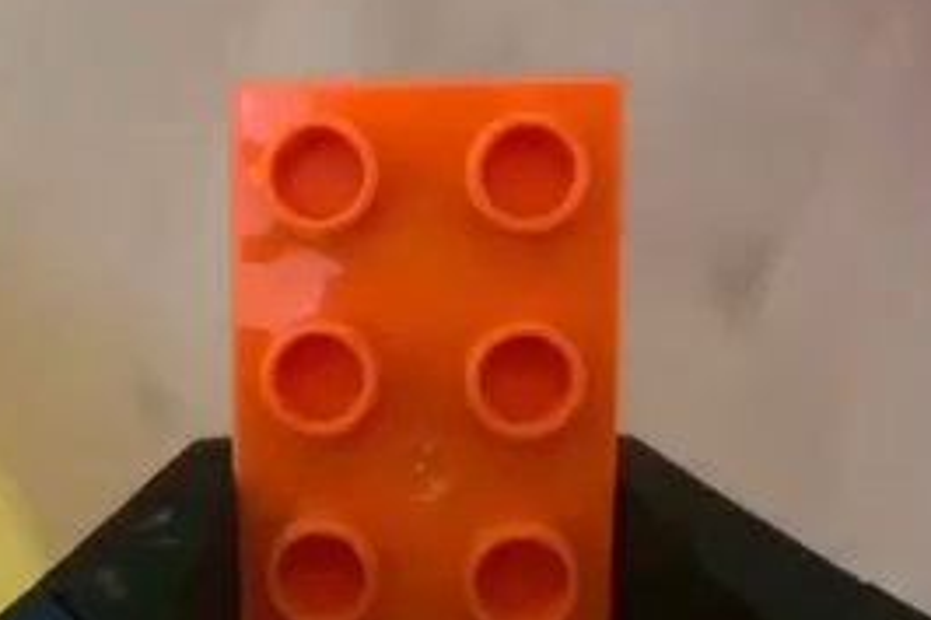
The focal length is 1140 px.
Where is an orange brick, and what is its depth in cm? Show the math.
Pixel: (425, 457)
Edges: (236, 458), (614, 458)
Size in pixels = 614 - 236 = 378 px
Real size ≈ 3.1 cm
Distance from the camera = focal length × real size / size in pixels = 1140 × 3.1 / 378 = 9.3 cm
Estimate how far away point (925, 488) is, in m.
0.174
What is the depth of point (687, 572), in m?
0.079
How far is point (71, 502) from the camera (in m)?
0.198
